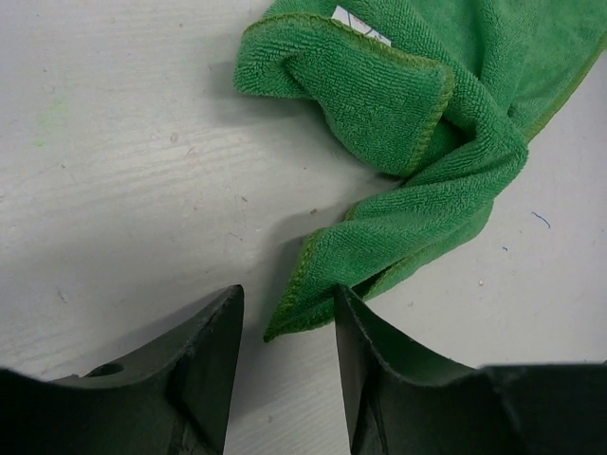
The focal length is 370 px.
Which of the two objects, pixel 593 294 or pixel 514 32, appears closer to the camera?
pixel 514 32

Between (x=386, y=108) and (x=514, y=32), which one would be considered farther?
(x=514, y=32)

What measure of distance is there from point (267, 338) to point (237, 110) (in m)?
0.095

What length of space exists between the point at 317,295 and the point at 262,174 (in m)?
0.055

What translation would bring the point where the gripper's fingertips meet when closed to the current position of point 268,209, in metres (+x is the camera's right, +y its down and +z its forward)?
(-0.009, -0.033, 0.010)

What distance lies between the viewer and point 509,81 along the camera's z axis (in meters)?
0.196

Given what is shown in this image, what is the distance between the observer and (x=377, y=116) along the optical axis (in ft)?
0.464

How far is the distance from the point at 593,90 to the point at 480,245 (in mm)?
180

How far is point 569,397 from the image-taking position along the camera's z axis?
0.032m

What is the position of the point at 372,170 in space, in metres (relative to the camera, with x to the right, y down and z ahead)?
(0.031, -0.030, 0.184)

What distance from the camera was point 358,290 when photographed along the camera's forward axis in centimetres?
16.4

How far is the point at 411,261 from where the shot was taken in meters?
0.168

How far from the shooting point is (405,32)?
151 mm

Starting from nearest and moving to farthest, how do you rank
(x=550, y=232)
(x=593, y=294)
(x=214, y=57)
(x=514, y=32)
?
(x=214, y=57) → (x=514, y=32) → (x=550, y=232) → (x=593, y=294)

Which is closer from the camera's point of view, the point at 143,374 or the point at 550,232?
the point at 143,374

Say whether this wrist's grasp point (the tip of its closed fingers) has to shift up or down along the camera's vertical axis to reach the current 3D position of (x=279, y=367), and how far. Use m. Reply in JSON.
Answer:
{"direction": "down", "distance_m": 0.035}

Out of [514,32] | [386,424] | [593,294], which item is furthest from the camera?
[593,294]

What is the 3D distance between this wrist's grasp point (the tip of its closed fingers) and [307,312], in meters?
0.012

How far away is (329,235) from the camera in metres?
0.143

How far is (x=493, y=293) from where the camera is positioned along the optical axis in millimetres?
228

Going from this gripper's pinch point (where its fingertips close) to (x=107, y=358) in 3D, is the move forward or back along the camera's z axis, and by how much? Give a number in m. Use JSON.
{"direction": "back", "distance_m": 0.019}

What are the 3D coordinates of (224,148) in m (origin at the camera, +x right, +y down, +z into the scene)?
(-0.034, -0.033, 0.149)

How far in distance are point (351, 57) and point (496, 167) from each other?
0.073 m

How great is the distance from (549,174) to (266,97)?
8.39 inches

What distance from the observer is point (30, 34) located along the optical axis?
0.391 ft

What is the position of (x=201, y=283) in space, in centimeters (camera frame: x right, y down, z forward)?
(-4.2, 2.1, 14.5)
